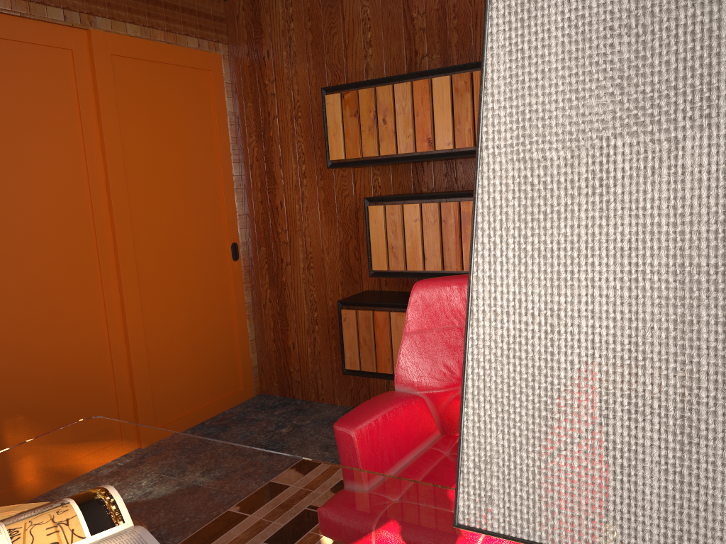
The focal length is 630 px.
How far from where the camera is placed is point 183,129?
3.43 meters

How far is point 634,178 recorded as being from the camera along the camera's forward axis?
10.5 inches

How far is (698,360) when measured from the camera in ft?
0.85

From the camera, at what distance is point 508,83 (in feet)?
0.95

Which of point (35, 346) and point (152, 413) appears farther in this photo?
point (152, 413)

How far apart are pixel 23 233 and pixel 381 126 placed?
1636 millimetres

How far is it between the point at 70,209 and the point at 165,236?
0.54 m

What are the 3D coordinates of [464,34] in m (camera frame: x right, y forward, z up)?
(0.48, 2.96, 1.12)

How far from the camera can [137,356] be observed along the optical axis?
10.4 feet

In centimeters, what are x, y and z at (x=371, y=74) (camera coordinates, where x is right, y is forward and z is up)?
(5, 324, 102)

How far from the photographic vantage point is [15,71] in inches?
105

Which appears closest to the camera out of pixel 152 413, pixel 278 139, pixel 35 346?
pixel 35 346

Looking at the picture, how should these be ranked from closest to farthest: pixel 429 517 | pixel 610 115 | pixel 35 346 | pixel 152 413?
1. pixel 610 115
2. pixel 429 517
3. pixel 35 346
4. pixel 152 413

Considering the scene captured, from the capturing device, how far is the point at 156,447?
1619 mm

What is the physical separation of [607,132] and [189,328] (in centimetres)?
340

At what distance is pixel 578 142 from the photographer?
10.9 inches

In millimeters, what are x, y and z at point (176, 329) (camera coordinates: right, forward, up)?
(-1010, 3398, -312)

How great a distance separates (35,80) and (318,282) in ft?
5.62

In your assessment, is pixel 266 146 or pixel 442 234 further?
pixel 266 146

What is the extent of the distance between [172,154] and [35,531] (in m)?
2.50

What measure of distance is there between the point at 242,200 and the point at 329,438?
1.52 meters

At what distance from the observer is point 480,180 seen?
30 cm

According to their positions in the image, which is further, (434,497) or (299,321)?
(299,321)
